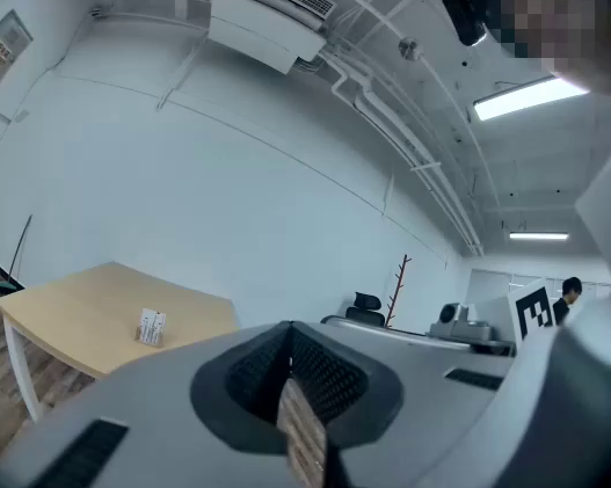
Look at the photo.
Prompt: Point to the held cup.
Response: I can't tell, because I don't see any held cup.

